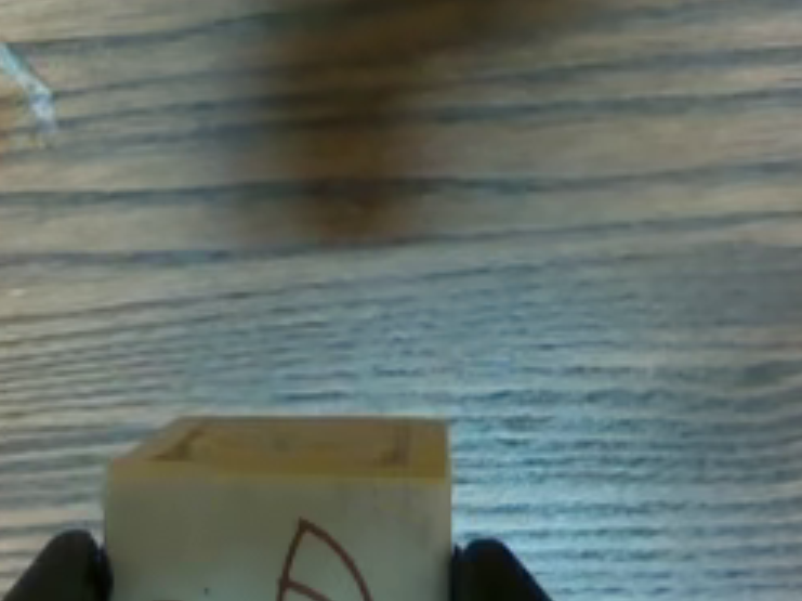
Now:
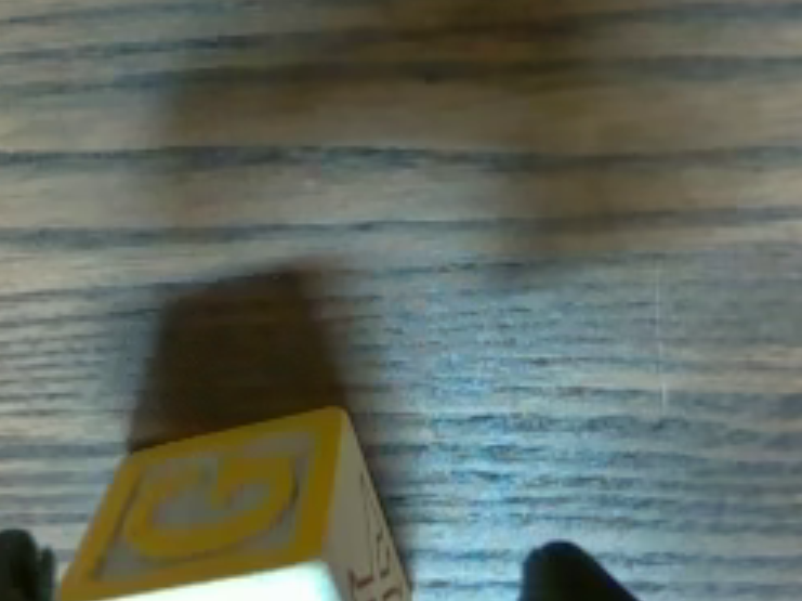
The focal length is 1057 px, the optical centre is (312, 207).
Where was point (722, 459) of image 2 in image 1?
[700, 422]
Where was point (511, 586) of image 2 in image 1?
[531, 535]
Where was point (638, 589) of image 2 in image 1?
[636, 534]
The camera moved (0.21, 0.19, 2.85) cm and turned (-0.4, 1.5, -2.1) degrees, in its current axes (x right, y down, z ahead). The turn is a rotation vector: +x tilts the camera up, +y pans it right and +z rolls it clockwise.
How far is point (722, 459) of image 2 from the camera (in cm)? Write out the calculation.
Match in image 1: (700, 422)
Lens distortion: small
Without the rotation = (700, 422) rotated by (0.4, -1.5, 2.1) degrees = (660, 426)
Shift in x = 660 - 722 = -62 px
Pixels from centre = 660 - 312 = 348 px
Depth = (focal length * move right - pixels from centre * move ahead) / shift = (1057 * 0.21 - 348 * 2.85) / (-62) = (221.97 - 991.8) / (-62) = -769.83 / (-62) = 12.4 cm
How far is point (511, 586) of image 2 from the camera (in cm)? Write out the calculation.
Match in image 1: (531, 535)
Lens distortion: small
Without the rotation = (531, 535) rotated by (0.4, -1.5, 2.1) degrees = (490, 533)
Shift in y = 533 - 586 = -53 px
Pixels from centre = 533 - 207 = 326 px
Depth = (focal length * move down - pixels from centre * move ahead) / shift = (1057 * 0.19 - 326 * 2.85) / (-53) = (200.83 - 929.1) / (-53) = -728.27 / (-53) = 13.7 cm
